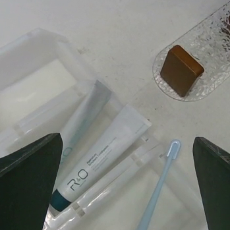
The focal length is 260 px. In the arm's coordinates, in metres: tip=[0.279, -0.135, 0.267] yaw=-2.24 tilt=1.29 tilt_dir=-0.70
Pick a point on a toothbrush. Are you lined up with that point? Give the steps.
Toothbrush: pixel (152, 207)
Spot straight below the gripper: (116, 183)
Offset right in the picture ≈ 0.051 m
Offset up in the picture ≈ -0.024 m
Picture right, in the arm's axes = (cos(yaw), sin(yaw)) = (cos(-2.24), sin(-2.24)) = (-0.620, -0.784)
Picture up, in the arm's axes = (-sin(yaw), cos(yaw)) = (0.784, -0.620)
Move = offset right * picture right + offset up * picture up = 0.051 * (-0.620, -0.784) + (-0.024) * (0.784, -0.620) = (-0.050, -0.025) m
Target = tip + move = (0.279, -0.135) + (-0.050, -0.025) = (0.229, -0.160) m
Distance to move = sqrt((-0.050)^2 + (-0.025)^2) = 0.056 m
Lined up (within 0.02 m)? 0.056 >= 0.02, so no
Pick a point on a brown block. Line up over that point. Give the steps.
Brown block: pixel (183, 69)
Spot straight below the gripper: (116, 183)
Offset right in the picture ≈ 0.093 m
Offset up in the picture ≈ 0.169 m
Picture right, in the arm's axes = (cos(yaw), sin(yaw)) = (cos(-2.24), sin(-2.24)) = (-0.620, -0.784)
Picture up, in the arm's axes = (-sin(yaw), cos(yaw)) = (0.784, -0.620)
Move = offset right * picture right + offset up * picture up = 0.093 * (-0.620, -0.784) + 0.169 * (0.784, -0.620) = (0.075, -0.178) m
Target = tip + move = (0.279, -0.135) + (0.075, -0.178) = (0.354, -0.313) m
Distance to move = sqrt(0.075^2 + (-0.178)^2) = 0.193 m
Lined up before moving (within 0.02 m)? 0.193 >= 0.02, so no
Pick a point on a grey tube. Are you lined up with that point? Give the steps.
Grey tube: pixel (87, 115)
Spot straight below the gripper: (116, 183)
Offset right in the picture ≈ -0.044 m
Offset up in the picture ≈ 0.091 m
Picture right, in the arm's axes = (cos(yaw), sin(yaw)) = (cos(-2.24), sin(-2.24)) = (-0.620, -0.784)
Picture up, in the arm's axes = (-sin(yaw), cos(yaw)) = (0.784, -0.620)
Move = offset right * picture right + offset up * picture up = -0.044 * (-0.620, -0.784) + 0.091 * (0.784, -0.620) = (0.099, -0.022) m
Target = tip + move = (0.279, -0.135) + (0.099, -0.022) = (0.378, -0.157) m
Distance to move = sqrt(0.099^2 + (-0.022)^2) = 0.101 m
Lined up (within 0.02 m)? 0.101 >= 0.02, so no
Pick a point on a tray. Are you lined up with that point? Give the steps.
Tray: pixel (218, 49)
Spot straight below the gripper: (116, 183)
Offset right in the picture ≈ 0.187 m
Offset up in the picture ≈ 0.262 m
Picture right, in the arm's axes = (cos(yaw), sin(yaw)) = (cos(-2.24), sin(-2.24)) = (-0.620, -0.784)
Picture up, in the arm's axes = (-sin(yaw), cos(yaw)) = (0.784, -0.620)
Move = offset right * picture right + offset up * picture up = 0.187 * (-0.620, -0.784) + 0.262 * (0.784, -0.620) = (0.089, -0.309) m
Target = tip + move = (0.279, -0.135) + (0.089, -0.309) = (0.368, -0.444) m
Distance to move = sqrt(0.089^2 + (-0.309)^2) = 0.322 m
Lined up (within 0.02 m)? 0.322 >= 0.02, so no
